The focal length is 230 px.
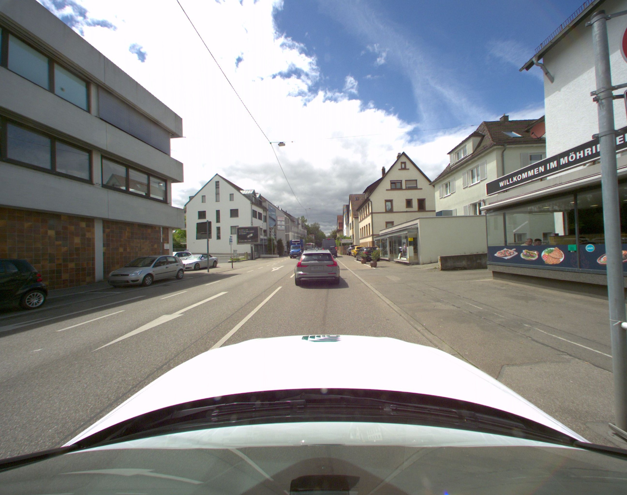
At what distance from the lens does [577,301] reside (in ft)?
17.9

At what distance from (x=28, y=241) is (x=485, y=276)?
1919cm

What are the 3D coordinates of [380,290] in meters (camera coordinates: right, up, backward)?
(2.14, -1.50, -8.08)

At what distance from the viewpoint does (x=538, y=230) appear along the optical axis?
16124 mm

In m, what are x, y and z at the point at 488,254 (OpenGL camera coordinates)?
(6.64, -0.32, -9.10)

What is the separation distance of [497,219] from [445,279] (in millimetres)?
9186

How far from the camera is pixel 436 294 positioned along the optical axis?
679 cm

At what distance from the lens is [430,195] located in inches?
1208

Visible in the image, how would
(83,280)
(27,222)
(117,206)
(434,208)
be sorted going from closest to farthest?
1. (27,222)
2. (83,280)
3. (117,206)
4. (434,208)

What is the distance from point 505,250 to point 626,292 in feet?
10.7

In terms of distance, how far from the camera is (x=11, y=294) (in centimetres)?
651

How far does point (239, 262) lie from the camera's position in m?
31.7

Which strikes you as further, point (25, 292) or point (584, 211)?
point (584, 211)

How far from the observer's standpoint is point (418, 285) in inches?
337

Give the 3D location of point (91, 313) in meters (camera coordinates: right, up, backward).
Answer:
(-5.88, -1.74, -6.11)

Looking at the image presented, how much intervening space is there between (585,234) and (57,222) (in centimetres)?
2119

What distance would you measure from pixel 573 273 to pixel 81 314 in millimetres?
12922

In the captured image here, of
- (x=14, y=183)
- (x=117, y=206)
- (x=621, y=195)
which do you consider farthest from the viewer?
(x=117, y=206)

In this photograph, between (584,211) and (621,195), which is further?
(584,211)

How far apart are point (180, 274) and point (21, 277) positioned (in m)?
6.99

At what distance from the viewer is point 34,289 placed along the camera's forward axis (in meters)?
7.26

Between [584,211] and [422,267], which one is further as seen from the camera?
[422,267]

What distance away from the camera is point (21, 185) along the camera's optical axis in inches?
364
